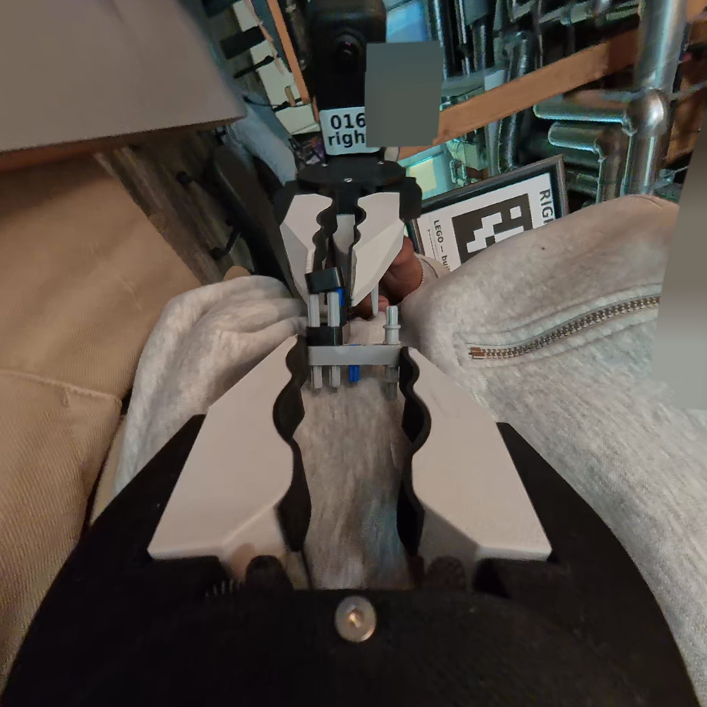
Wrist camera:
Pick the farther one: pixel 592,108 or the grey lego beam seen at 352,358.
pixel 592,108
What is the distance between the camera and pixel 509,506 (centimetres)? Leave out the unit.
6.8
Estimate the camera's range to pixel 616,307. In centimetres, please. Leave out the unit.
16.0
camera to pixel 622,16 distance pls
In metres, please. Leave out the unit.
2.362
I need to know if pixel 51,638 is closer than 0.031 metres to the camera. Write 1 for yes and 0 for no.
0
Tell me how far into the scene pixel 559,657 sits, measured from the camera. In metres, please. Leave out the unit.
0.043
